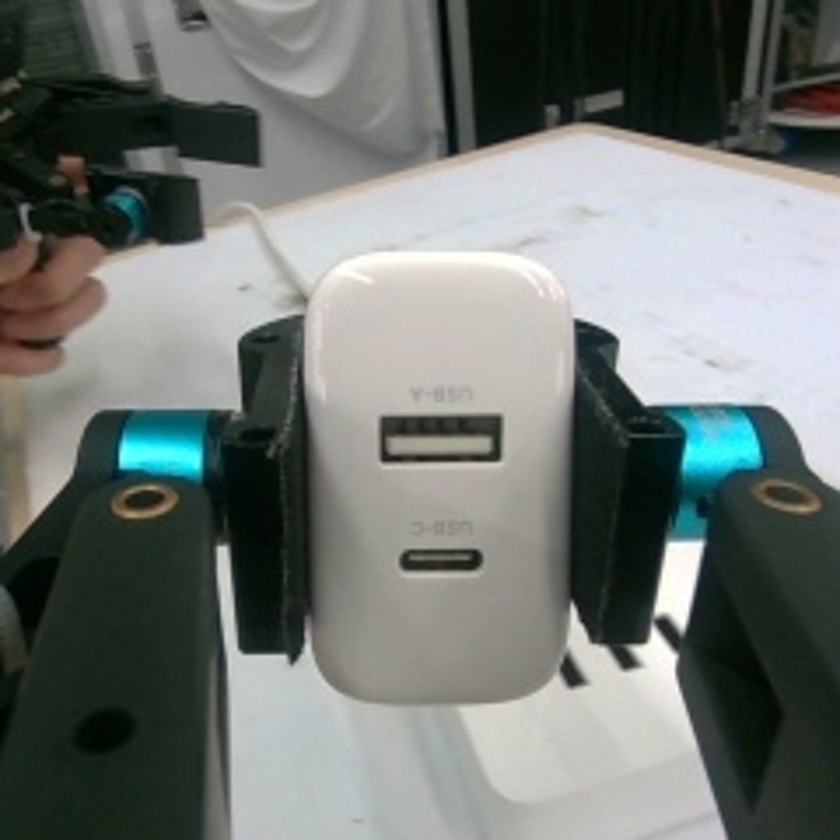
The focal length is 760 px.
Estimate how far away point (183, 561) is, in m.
0.068
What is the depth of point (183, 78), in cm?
170.9
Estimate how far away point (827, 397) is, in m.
0.307
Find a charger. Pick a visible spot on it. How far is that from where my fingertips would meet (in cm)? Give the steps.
Where the fingertips would meet: at (420, 463), depth ≈ 11.2 cm
Charger: at (439, 351), depth ≈ 9.4 cm
Forward = object depth - fingertip depth = 9.4 - 11.2 = -1.8 cm
Right of the fingertips ≈ 0.1 cm
Down from the fingertips ≈ -1.5 cm
Total distance = √(forward² + right² + down²) = √((-1.8)² + 0.1² + (-1.5)²) = 2.3 cm
